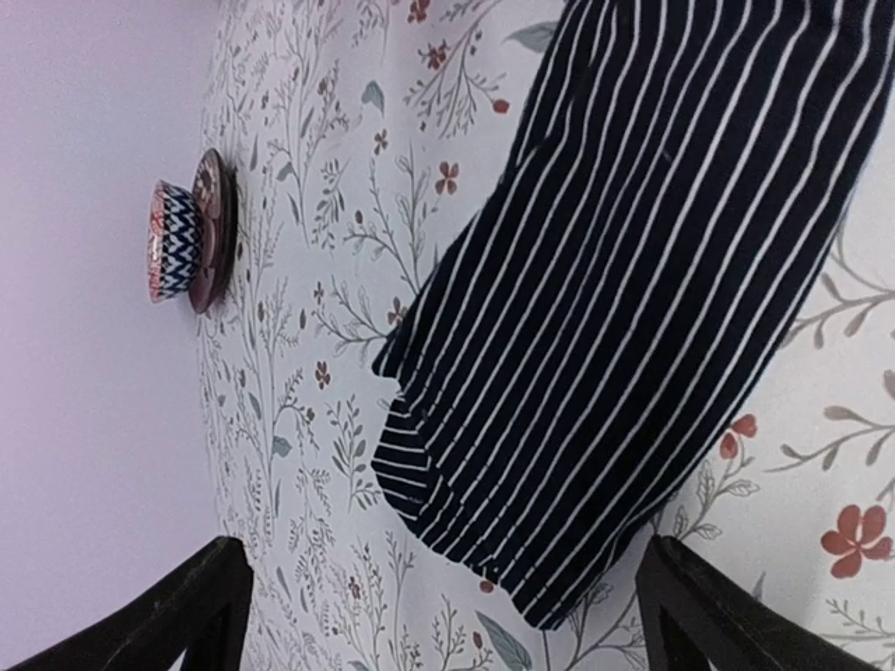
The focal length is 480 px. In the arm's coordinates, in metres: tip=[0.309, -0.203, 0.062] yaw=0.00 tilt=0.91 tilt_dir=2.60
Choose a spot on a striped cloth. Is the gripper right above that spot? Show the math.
Striped cloth: pixel (585, 341)
Spot straight below the gripper: (587, 498)
Offset right in the image ~ -0.004 m
Offset up in the image ~ 0.046 m
Image right, in the arm's axes = (cos(yaw), sin(yaw)) = (cos(0.00), sin(0.00)) = (1.000, 0.000)
Image up, in the arm's axes = (-sin(yaw), cos(yaw)) = (0.000, 1.000)
Move = offset right * image right + offset up * image up = -0.004 * (1.000, 0.000) + 0.046 * (0.000, 1.000) = (-0.004, 0.046) m
New position = tip + move = (0.309, -0.203) + (-0.004, 0.046) = (0.305, -0.157) m
Distance to move = sqrt((-0.004)**2 + 0.046**2) = 0.046 m
Lined up (within 0.02 m)? 0.046 >= 0.02, so no
